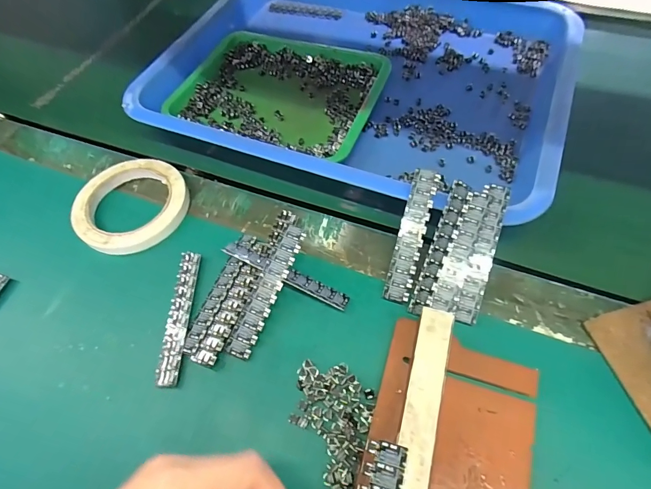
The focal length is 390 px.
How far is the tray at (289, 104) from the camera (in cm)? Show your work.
Edge pixels: (161, 110), (390, 62)
Real span ~ 26.3 cm
Span in pixels = sqrt((390 - 161)**2 + (110 - 62)**2) = 234 px
Distance = focal length * real span / span in pixels = 390 * 26.3 / 234 = 43.8 cm
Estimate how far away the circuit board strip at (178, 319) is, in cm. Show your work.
Edge pixels: (191, 252), (164, 387)
Real span ~ 11.0 cm
Span in pixels = sqrt((191 - 164)**2 + (387 - 252)**2) = 138 px
Distance = focal length * real span / span in pixels = 390 * 11.0 / 138 = 31.1 cm
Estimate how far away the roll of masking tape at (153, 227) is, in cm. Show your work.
Edge pixels: (71, 207), (189, 207)
Real span ~ 11.2 cm
Span in pixels = 189 - 71 = 118 px
Distance = focal length * real span / span in pixels = 390 * 11.2 / 118 = 37.0 cm
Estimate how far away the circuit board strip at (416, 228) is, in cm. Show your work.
Edge pixels: (430, 170), (393, 301)
Real span ~ 10.9 cm
Span in pixels = sqrt((430 - 393)**2 + (301 - 170)**2) = 136 px
Distance = focal length * real span / span in pixels = 390 * 10.9 / 136 = 31.3 cm
